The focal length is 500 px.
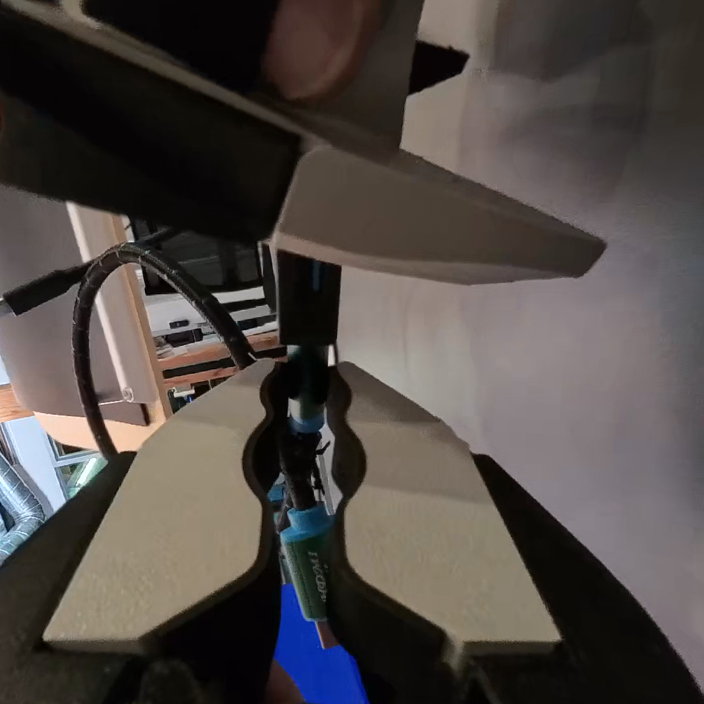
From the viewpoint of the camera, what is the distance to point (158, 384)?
423mm

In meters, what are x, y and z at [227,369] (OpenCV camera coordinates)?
(-0.574, 0.094, 2.224)

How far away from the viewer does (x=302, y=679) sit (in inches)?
11.65

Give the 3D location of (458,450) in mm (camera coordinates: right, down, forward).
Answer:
(19, 19, 95)

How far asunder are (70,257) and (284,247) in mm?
416

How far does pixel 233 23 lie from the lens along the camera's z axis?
2.55 inches

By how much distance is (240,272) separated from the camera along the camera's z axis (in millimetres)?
2322

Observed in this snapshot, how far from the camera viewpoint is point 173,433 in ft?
0.309

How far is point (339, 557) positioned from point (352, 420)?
0.114 feet

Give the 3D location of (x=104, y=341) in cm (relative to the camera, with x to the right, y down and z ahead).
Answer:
(-22.0, -0.6, 42.6)

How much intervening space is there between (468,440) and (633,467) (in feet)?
0.280

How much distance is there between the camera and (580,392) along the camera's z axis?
13.5 cm

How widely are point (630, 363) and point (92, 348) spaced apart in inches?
17.31

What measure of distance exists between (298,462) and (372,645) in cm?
7.7

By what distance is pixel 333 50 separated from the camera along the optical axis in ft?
0.221

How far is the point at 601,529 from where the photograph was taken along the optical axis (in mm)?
135

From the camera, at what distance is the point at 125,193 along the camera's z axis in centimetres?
6.5
